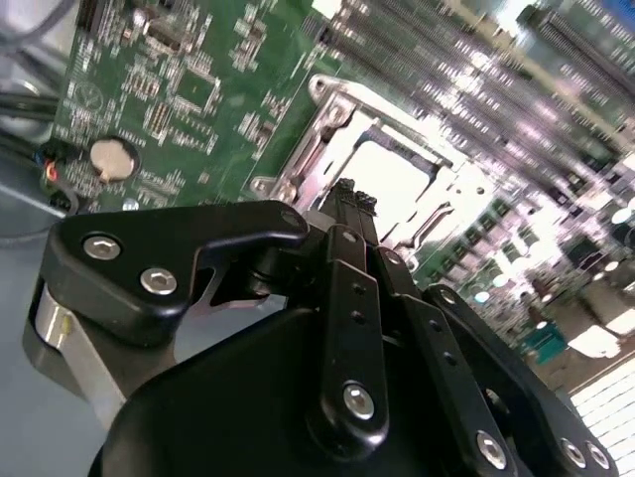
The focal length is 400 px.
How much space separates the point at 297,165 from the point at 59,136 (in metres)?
0.11

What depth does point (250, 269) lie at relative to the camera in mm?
107

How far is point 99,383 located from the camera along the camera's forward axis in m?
0.07

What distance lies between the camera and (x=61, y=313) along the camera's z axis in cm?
7.2

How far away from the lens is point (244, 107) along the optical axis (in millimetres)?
175

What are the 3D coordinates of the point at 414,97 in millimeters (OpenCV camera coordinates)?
(42, -60, 169)

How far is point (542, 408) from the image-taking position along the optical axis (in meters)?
0.09

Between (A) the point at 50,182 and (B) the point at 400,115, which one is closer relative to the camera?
(B) the point at 400,115

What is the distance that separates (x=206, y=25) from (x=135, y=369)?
0.14 m

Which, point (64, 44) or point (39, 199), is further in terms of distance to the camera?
point (39, 199)

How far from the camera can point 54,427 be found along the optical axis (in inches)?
8.79

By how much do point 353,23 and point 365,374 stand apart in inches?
5.34

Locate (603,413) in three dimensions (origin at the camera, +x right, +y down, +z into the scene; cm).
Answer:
(15.3, 9.4, 20.7)

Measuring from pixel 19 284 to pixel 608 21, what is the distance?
26.2 cm

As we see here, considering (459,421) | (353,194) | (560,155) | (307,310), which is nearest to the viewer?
(459,421)

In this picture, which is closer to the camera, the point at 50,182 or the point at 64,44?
the point at 64,44

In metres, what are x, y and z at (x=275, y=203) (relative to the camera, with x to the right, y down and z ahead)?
(-0.012, -0.010, 0.116)

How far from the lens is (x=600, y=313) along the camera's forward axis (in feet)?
0.69

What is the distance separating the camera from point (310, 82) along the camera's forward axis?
0.17 m

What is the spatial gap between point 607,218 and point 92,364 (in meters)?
0.23

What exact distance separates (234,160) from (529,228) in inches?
6.14

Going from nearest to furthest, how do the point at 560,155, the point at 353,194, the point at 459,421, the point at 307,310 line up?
the point at 459,421 → the point at 307,310 → the point at 353,194 → the point at 560,155

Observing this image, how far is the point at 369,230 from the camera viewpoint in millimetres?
137
